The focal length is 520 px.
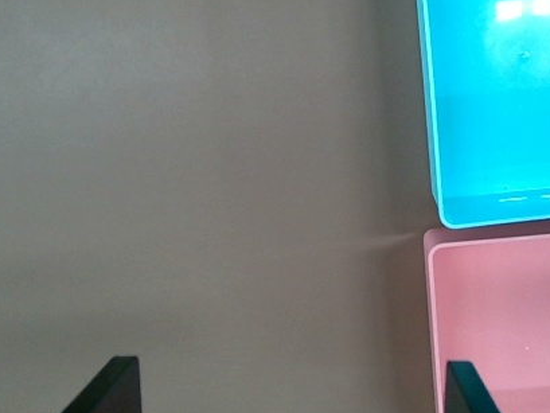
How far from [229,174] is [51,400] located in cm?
36.5

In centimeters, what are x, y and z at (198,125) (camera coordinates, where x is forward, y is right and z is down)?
(59.9, -8.6, -9.2)

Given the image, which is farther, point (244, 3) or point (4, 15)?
point (4, 15)

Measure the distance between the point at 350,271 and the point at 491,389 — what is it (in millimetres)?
224

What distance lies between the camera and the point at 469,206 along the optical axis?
533 millimetres

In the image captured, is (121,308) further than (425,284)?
Yes

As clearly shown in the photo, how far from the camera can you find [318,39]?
563mm

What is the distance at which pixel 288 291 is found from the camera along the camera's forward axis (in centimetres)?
61.9

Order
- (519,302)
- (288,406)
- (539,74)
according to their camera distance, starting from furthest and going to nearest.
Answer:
1. (288,406)
2. (519,302)
3. (539,74)

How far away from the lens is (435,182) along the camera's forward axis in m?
0.52

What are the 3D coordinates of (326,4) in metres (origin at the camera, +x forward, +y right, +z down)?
(0.555, 0.056, -0.220)

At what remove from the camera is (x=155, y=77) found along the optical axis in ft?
1.96

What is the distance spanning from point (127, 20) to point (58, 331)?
0.38 meters

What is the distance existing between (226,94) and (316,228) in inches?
7.17

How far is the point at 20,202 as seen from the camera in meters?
0.65

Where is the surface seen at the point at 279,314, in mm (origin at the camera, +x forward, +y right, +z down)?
(626, 6, 127)

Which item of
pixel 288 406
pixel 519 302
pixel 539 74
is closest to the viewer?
pixel 539 74

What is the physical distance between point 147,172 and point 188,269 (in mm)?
123

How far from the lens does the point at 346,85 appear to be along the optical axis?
0.57 m

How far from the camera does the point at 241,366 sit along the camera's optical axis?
64.4 cm

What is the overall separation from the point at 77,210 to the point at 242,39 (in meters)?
0.28

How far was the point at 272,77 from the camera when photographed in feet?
1.89
